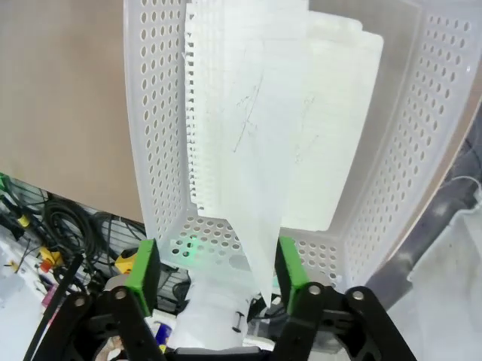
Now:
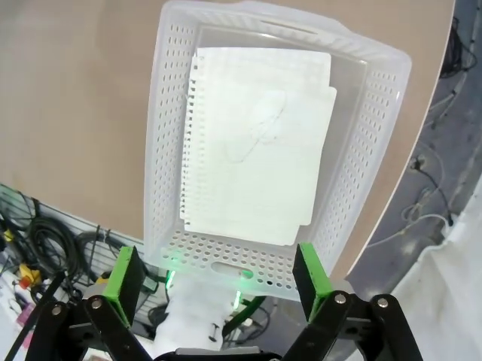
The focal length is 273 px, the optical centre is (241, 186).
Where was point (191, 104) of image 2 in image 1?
[191, 63]
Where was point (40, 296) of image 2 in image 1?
[62, 277]
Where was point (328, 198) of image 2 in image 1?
[372, 177]
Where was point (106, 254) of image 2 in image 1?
[124, 232]
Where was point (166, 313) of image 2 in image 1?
[187, 301]
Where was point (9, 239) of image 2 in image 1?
[25, 225]
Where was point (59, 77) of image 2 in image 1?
[38, 54]
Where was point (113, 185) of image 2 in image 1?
[112, 168]
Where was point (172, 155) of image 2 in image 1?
[172, 131]
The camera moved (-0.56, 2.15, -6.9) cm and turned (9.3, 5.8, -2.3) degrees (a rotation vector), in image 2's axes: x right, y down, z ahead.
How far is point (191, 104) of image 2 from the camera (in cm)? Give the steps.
Match in image 1: (191, 63)
Lens distortion: too large to triangulate
Estimated depth ≈ 29.9 cm
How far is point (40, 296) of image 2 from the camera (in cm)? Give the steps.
Match in image 1: (62, 277)
Lens distortion: too large to triangulate
Estimated depth ≈ 71.4 cm
